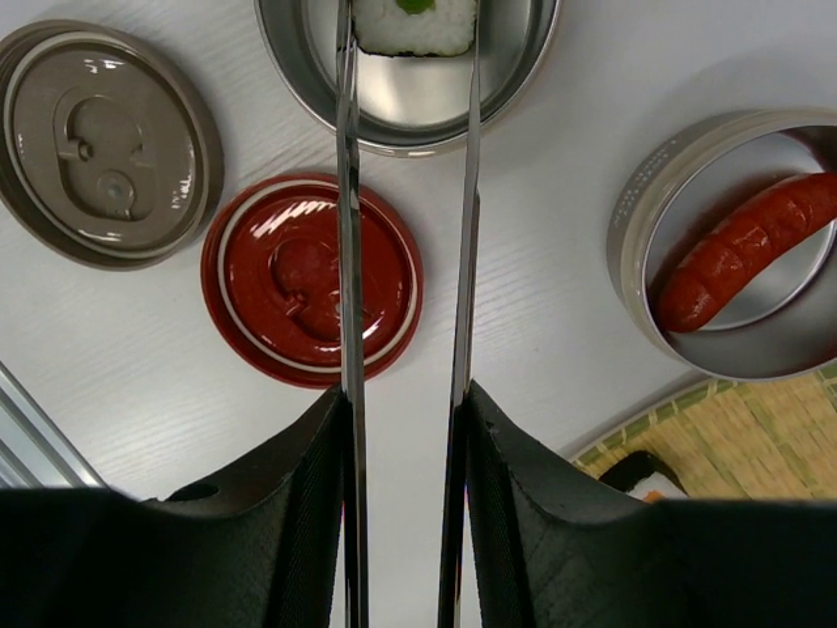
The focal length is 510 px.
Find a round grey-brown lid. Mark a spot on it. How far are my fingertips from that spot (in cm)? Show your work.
Where the fingertips would meet: pixel (405, 388), depth ≈ 14.9 cm
Round grey-brown lid: pixel (111, 162), depth ≈ 26.0 cm
Ahead = object depth - fingertip depth = 26.0 - 14.9 = 11.1 cm
Right of the fingertips ≈ -15.3 cm
Down from the fingertips ≈ -10.0 cm
Straight-line distance = √(ahead² + right² + down²) = √(11.1² + (-15.3)² + (-10.0)²) = 21.4 cm
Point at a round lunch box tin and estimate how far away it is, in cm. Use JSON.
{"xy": [774, 332], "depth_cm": 25.1}
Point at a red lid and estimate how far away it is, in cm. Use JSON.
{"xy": [271, 249], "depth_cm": 26.7}
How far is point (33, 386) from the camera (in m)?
0.325
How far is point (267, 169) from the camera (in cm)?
25.9
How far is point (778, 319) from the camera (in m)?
0.255
